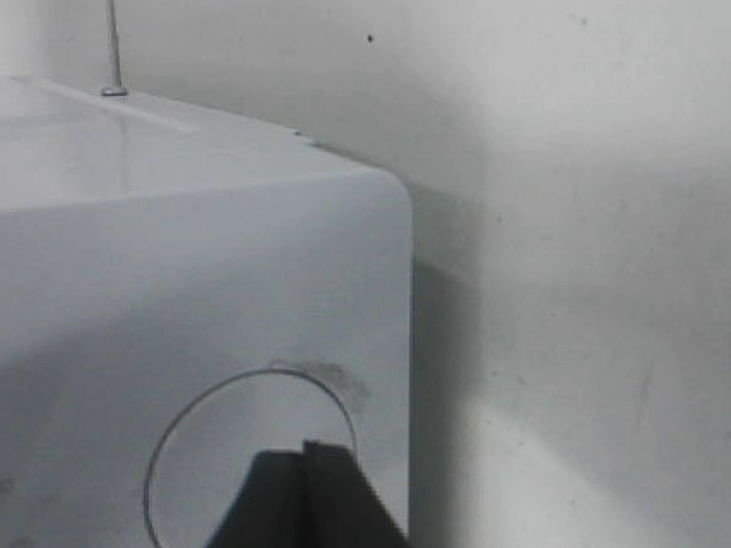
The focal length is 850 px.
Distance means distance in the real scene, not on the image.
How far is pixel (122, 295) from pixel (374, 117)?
0.080 metres
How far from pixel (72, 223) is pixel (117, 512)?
0.044 metres
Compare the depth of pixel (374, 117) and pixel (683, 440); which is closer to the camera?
pixel (683, 440)
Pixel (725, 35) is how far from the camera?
0.108 metres
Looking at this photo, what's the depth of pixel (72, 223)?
0.112 metres
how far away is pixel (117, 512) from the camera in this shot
0.124 metres
